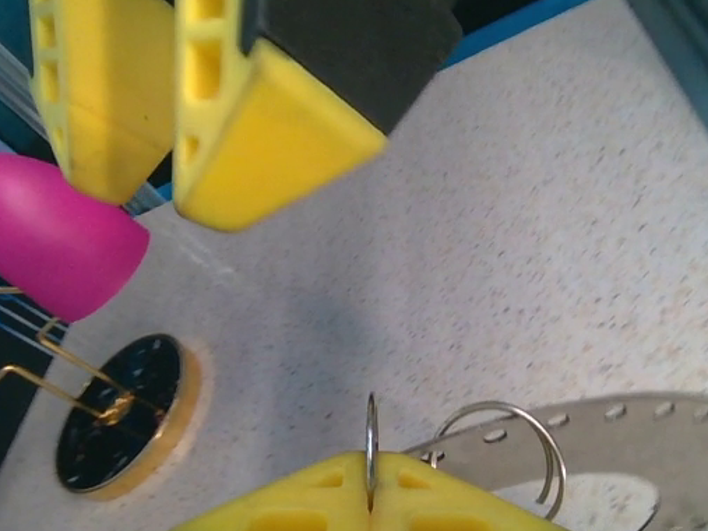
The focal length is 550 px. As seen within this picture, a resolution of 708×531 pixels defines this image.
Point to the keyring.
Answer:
(673, 457)

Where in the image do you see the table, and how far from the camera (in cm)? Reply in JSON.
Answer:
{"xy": [574, 189], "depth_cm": 39.3}

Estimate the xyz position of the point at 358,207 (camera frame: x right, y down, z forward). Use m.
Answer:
(0.004, -0.055, 0.521)

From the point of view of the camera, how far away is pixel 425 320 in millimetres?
391

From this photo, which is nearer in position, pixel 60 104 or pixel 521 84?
pixel 60 104

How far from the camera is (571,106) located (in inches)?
17.71

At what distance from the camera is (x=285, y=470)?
37.2cm

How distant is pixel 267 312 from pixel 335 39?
416 millimetres

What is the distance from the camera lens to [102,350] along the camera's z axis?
1.995 feet

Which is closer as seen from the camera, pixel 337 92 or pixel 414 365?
pixel 337 92

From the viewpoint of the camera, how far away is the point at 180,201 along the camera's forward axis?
0.338 ft

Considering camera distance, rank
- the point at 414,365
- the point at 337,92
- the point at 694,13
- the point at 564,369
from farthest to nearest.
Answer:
1. the point at 694,13
2. the point at 414,365
3. the point at 564,369
4. the point at 337,92

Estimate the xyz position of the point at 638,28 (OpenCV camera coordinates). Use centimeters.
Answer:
(24.5, -20.3, 46.5)

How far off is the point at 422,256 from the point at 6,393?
0.49 metres

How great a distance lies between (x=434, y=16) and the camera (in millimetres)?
110

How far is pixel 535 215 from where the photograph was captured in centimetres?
39.7

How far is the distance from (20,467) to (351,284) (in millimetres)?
399

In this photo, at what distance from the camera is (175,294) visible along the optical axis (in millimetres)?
600

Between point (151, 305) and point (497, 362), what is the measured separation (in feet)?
1.38
